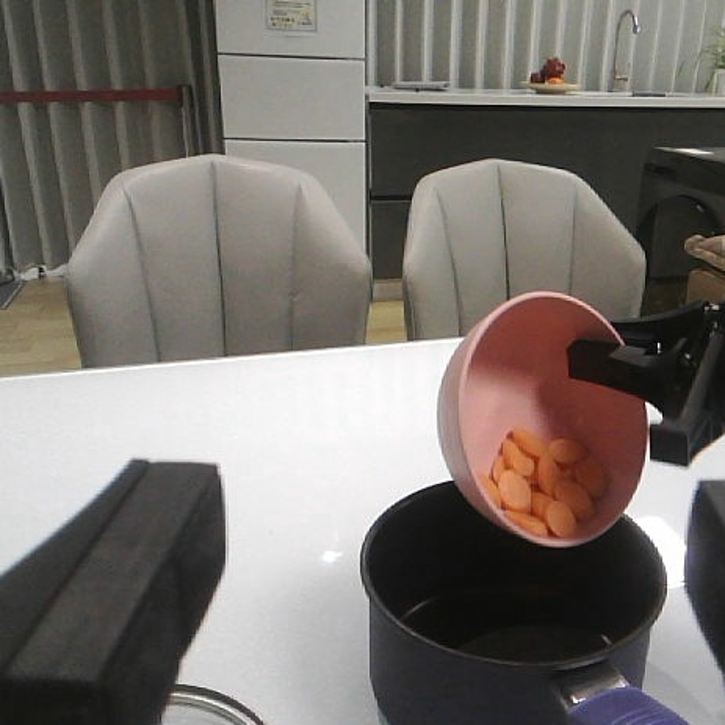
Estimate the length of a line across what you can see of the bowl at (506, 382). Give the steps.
True size ~ 13.0 cm
Edge pixels: (498, 307), (586, 541)
Size in the image = sqrt((586 - 498)**2 + (541 - 307)**2) = 250 px
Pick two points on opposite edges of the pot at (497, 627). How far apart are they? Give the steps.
True size ~ 14.6 cm
Edge pixels: (370, 616), (655, 616)
Size in the image = 655 - 370 = 285 px
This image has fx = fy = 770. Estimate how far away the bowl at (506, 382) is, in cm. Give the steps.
Distance = focal length * true size / size in the image = 770 * 13.0 / 250 = 40.0 cm
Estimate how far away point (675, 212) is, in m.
2.347
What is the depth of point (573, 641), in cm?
48.8
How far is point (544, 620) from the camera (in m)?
0.505
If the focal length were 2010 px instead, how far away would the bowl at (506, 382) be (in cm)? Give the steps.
Distance = focal length * true size / size in the image = 2010 * 13.0 / 250 = 104.5 cm
